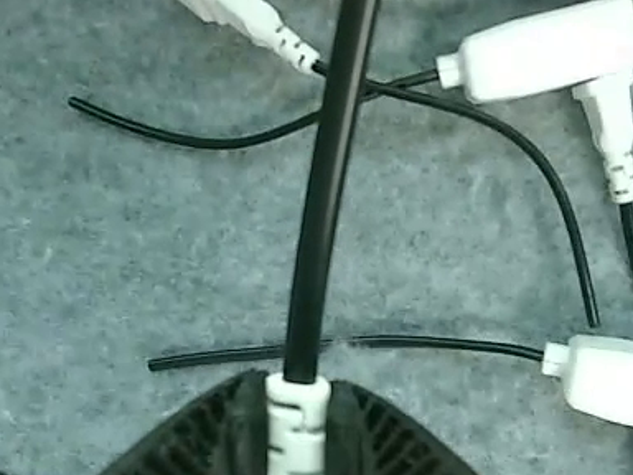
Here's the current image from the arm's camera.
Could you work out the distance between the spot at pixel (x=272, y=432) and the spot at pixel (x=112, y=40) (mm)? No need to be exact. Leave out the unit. 177
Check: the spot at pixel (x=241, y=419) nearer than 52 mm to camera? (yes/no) no
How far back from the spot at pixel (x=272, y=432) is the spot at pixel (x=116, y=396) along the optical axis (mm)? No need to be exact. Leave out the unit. 135
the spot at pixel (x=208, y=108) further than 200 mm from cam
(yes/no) yes
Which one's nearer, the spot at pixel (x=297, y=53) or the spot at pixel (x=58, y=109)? spot at pixel (x=297, y=53)
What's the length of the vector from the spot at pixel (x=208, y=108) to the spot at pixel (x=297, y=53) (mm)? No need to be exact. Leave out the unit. 42
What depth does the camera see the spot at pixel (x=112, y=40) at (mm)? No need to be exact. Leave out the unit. 256
